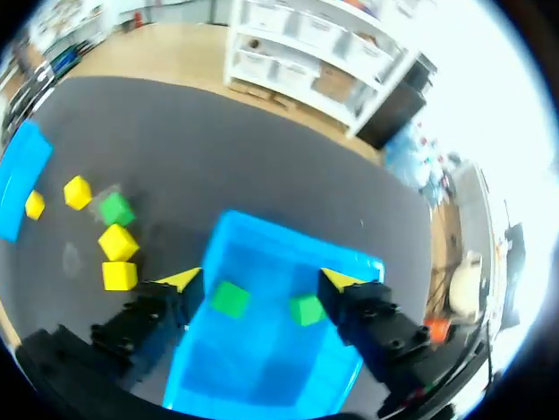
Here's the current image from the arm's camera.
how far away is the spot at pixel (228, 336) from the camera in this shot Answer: Around 166 mm.
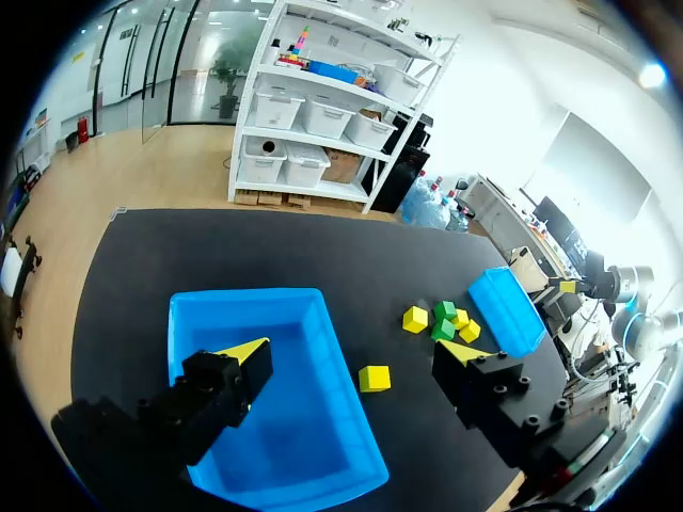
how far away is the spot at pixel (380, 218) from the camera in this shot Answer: Around 1923 mm.
